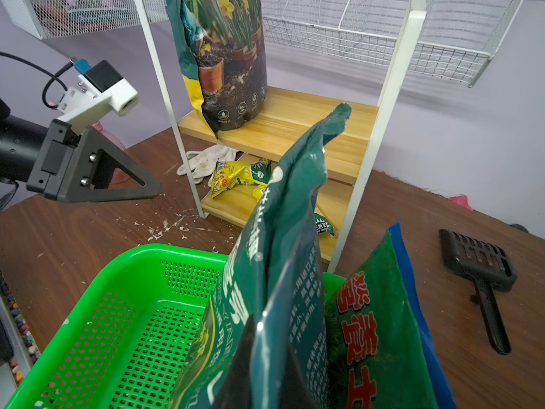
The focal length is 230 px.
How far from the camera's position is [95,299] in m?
0.283

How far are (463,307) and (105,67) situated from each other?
0.595 meters

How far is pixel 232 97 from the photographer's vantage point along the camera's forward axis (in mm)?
299

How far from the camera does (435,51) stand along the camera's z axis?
33.4 centimetres

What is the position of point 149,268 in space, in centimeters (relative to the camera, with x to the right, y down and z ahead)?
(-18.6, 8.9, 33.9)

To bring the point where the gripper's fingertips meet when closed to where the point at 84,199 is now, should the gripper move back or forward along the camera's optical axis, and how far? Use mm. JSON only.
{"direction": "forward", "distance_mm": 93}

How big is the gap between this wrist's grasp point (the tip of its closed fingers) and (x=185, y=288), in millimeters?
305

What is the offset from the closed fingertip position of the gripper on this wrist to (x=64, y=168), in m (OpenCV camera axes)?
(-0.172, -0.077, 0.088)

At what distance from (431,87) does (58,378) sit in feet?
2.439

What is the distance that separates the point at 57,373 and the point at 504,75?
0.782 m

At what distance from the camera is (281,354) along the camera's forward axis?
0.203 feet

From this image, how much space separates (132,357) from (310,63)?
681mm

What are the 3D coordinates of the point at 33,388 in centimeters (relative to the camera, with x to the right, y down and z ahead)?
(-23.7, 16.9, 22.0)

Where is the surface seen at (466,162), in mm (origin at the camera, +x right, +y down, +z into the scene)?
(434, -88, 534)

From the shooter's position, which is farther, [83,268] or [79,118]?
[83,268]

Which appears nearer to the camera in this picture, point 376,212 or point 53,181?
point 53,181

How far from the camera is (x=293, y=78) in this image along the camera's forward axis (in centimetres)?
64.6

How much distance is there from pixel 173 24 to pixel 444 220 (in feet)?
1.978

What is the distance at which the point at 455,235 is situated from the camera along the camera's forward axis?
0.466 m

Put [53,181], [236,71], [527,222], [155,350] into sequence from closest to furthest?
[53,181], [236,71], [155,350], [527,222]

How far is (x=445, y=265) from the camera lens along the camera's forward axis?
0.450 metres

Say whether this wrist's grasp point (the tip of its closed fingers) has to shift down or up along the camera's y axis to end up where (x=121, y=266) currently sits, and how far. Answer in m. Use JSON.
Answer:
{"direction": "down", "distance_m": 0.032}

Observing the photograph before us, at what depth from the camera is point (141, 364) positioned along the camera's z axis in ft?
1.043

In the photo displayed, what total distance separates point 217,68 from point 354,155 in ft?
0.658

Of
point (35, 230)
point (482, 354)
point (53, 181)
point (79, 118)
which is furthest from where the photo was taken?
point (35, 230)

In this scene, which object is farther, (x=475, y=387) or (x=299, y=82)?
(x=299, y=82)

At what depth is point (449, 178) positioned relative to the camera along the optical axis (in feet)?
1.872
